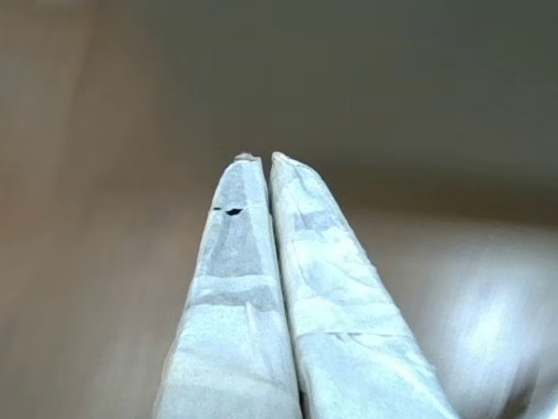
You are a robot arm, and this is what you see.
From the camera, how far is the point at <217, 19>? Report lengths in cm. 57.1 cm.
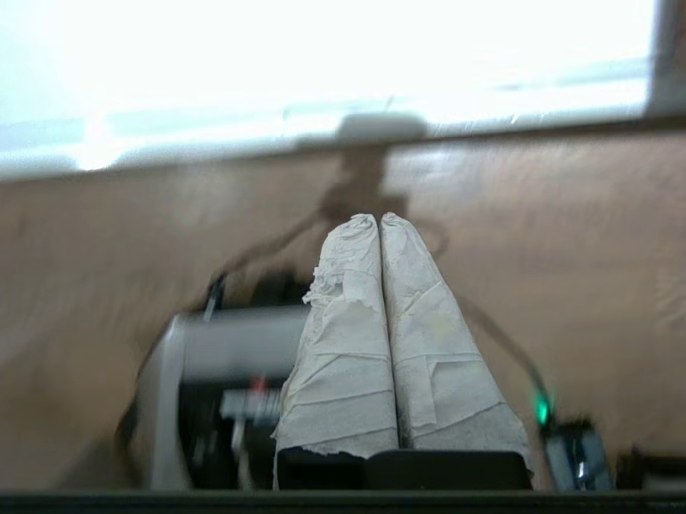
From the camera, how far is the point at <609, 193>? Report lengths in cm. 74.2 cm.
